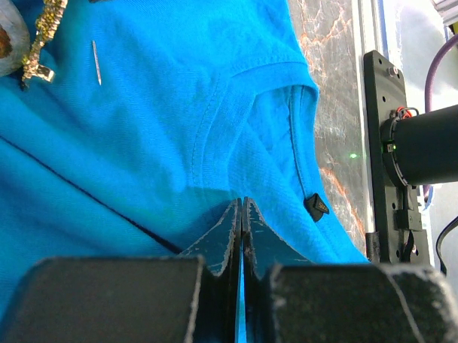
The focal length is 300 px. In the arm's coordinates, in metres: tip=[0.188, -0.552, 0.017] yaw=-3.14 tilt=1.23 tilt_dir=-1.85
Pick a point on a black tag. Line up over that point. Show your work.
Black tag: at (317, 206)
Going straight down, the gripper lands at: (240, 205)
Offset right in the image ~ 0.057 m
Offset up in the image ~ 0.003 m
Image right, in the arm's axes = (cos(yaw), sin(yaw)) = (cos(-3.14), sin(-3.14)) = (-1.000, -0.002)
Image up, in the arm's axes = (-sin(yaw), cos(yaw)) = (0.002, -1.000)
Move = offset right * image right + offset up * image up = 0.057 * (-1.000, -0.002) + 0.003 * (0.002, -1.000) = (-0.057, -0.003) m
New position = tip + move = (0.188, -0.552) + (-0.057, -0.003) = (0.131, -0.555) m
Length of the move = sqrt((-0.057)**2 + (-0.003)**2) = 0.057 m
Lined up before moving (within 0.02 m)? 0.057 >= 0.02, so no
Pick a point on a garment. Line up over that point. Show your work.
Garment: at (189, 122)
Going straight down, the gripper lands at: (240, 205)
Offset right in the image ~ -0.031 m
Offset up in the image ~ 0.037 m
Image right, in the arm's axes = (cos(yaw), sin(yaw)) = (cos(-3.14), sin(-3.14)) = (-1.000, -0.002)
Image up, in the arm's axes = (-sin(yaw), cos(yaw)) = (0.002, -1.000)
Move = offset right * image right + offset up * image up = -0.031 * (-1.000, -0.002) + 0.037 * (0.002, -1.000) = (0.031, -0.037) m
New position = tip + move = (0.188, -0.552) + (0.031, -0.037) = (0.219, -0.589) m
Length of the move = sqrt(0.031**2 + (-0.037)**2) = 0.048 m
Lined up before moving (within 0.02 m)? 0.048 >= 0.02, so no
